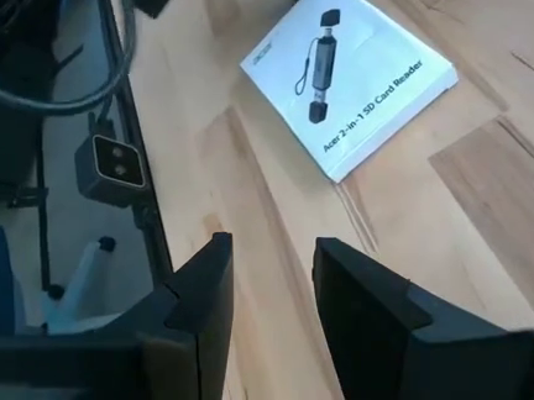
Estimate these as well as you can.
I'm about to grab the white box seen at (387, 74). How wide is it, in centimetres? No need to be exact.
8 cm

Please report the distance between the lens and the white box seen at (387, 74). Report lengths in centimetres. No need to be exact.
22 cm

